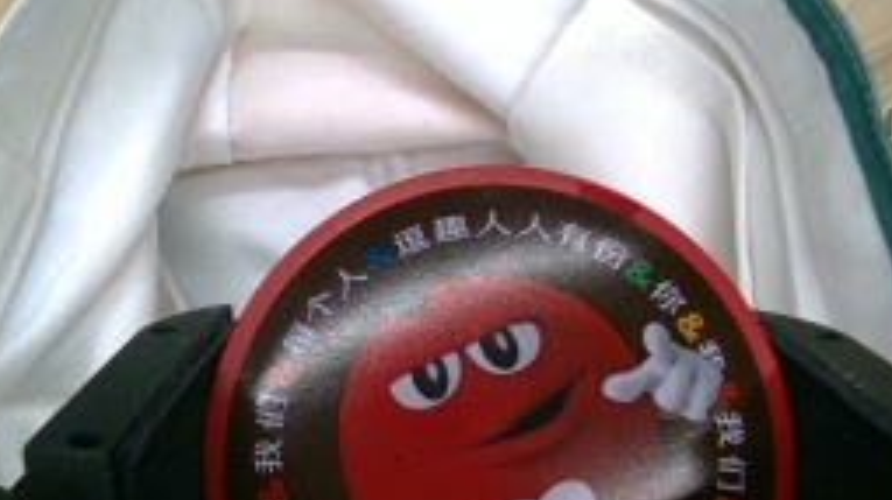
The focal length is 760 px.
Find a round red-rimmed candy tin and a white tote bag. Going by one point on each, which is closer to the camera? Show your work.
Round red-rimmed candy tin: at (501, 435), depth ≈ 7.5 cm
White tote bag: at (208, 89), depth ≈ 23.2 cm
Compare the depths: 7.5 < 23.2
Answer: round red-rimmed candy tin
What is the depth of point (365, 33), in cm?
25.1
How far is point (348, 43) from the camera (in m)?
0.255
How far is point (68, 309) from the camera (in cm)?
20.0
